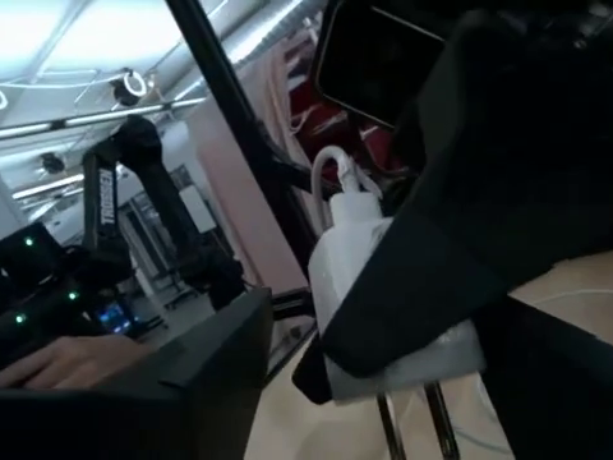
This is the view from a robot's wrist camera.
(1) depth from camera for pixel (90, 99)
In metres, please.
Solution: 4.065m
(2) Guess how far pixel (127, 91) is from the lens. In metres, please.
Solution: 4.083m
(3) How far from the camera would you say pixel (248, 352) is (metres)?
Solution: 0.084m
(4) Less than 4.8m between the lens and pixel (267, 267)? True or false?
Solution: true
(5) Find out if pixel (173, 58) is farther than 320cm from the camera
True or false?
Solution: true
